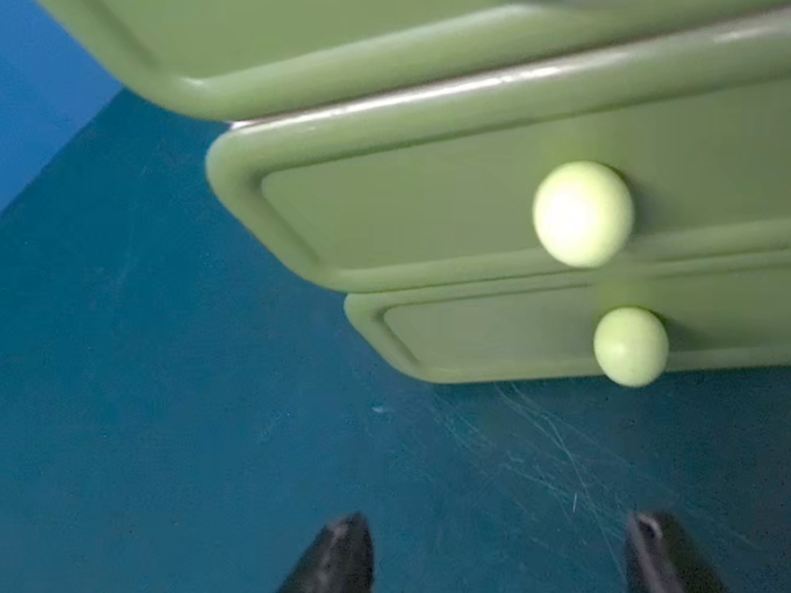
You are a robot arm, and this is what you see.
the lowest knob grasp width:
2.3 centimetres
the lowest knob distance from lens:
18.5 centimetres
